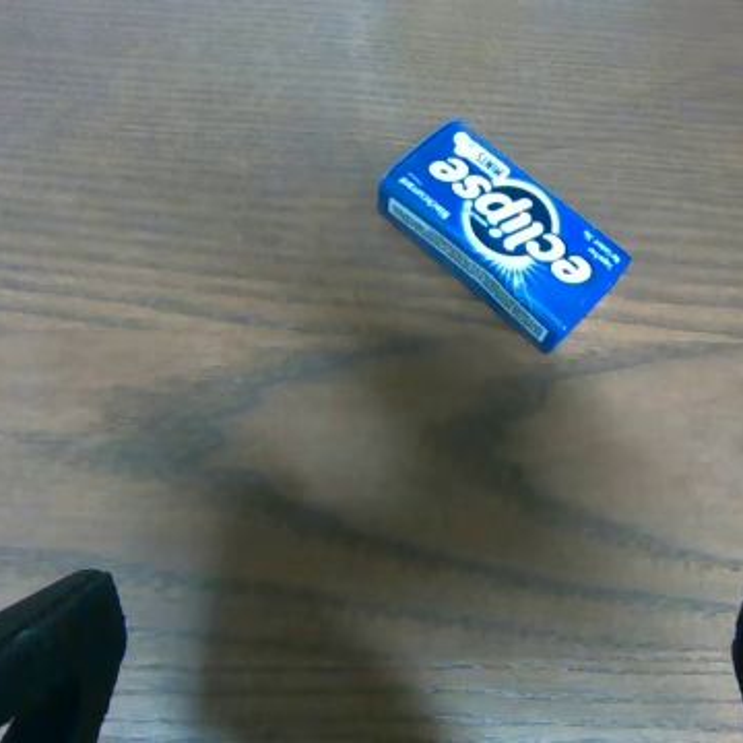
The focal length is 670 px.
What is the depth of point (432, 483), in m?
0.202
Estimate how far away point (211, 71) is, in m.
0.252
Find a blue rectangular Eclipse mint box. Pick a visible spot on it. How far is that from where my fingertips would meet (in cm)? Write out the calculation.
Where the fingertips would meet: at (417, 610), depth ≈ 9.5 cm
Blue rectangular Eclipse mint box: at (490, 223), depth ≈ 21.0 cm
Ahead = object depth - fingertip depth = 21.0 - 9.5 = 11.5 cm
Right of the fingertips ≈ 2.1 cm
Down from the fingertips ≈ -8.0 cm
Total distance = sqrt(ahead^2 + right^2 + down^2) = sqrt(11.5^2 + 2.1^2 + (-8.0)^2) = 14.2 cm
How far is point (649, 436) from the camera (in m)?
0.212
